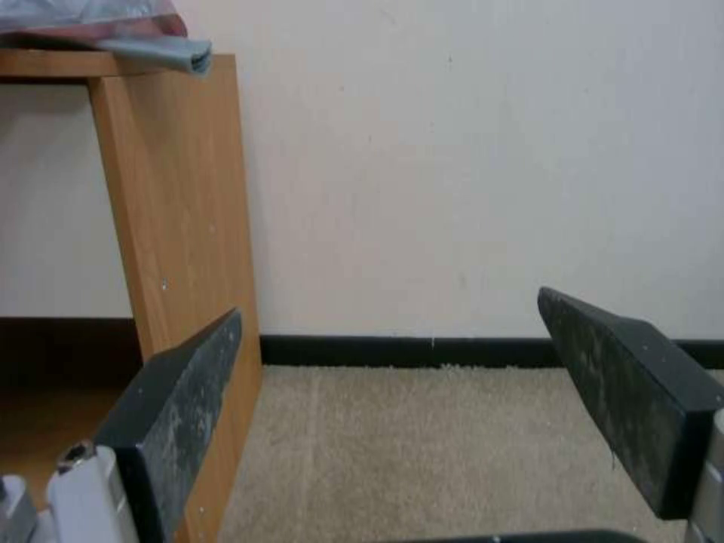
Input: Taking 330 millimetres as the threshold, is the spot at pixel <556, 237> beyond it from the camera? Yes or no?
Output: Yes
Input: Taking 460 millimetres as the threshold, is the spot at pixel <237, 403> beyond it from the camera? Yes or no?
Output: Yes
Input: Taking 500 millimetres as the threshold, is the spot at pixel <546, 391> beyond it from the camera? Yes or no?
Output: Yes
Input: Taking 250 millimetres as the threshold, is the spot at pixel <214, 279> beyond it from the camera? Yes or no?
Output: Yes
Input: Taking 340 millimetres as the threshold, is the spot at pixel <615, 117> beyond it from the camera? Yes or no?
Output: Yes
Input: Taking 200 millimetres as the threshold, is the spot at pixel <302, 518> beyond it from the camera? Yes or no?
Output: Yes
